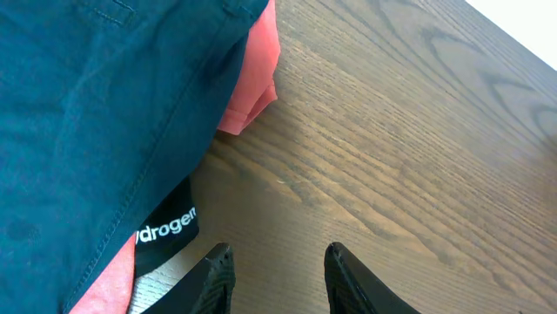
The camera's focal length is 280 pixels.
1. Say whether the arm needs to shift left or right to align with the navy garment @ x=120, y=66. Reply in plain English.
I'm going with left.
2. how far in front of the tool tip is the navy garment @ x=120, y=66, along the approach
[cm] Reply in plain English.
10.5cm from the fingertips.
